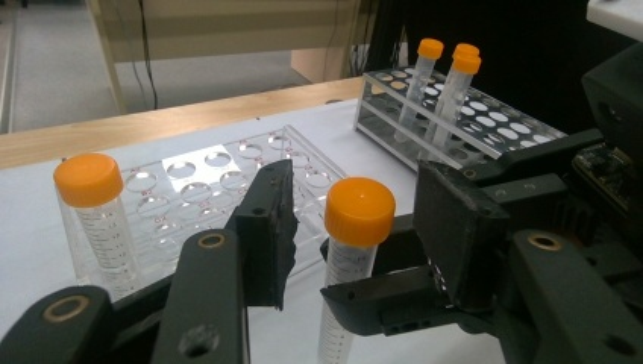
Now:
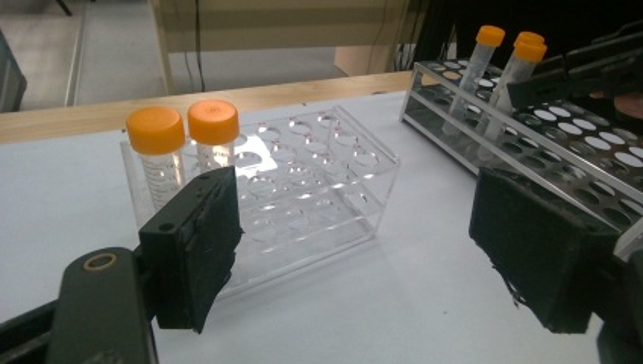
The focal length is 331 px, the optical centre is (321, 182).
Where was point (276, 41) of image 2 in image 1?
[230, 47]
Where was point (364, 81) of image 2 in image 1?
[318, 89]
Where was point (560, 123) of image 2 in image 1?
[499, 129]
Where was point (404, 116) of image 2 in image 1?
[357, 124]
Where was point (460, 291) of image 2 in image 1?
hidden
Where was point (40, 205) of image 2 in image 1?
out of view
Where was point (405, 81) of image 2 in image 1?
[358, 87]
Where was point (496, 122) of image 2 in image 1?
[442, 129]
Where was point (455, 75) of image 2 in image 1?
[402, 84]
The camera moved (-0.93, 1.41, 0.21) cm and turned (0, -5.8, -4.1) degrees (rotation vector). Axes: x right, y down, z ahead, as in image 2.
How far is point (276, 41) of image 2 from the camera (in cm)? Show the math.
Same point in image 1: (230, 47)
Lens distortion: small
With the camera's turn undone = (230, 47) rotated by (0, 5.8, 4.1) degrees = (275, 45)
Parallax in y = 45 - 41 = 4 px, too small to triangulate
Estimated depth ≈ 151.5 cm
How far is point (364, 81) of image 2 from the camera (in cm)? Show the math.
Same point in image 1: (318, 89)
Lens distortion: small
With the camera's turn undone = (318, 89) rotated by (0, 5.8, 4.1) degrees = (358, 90)
Parallax in y = 90 - 81 = 9 px, too small to triangulate
Estimated depth ≈ 53.9 cm
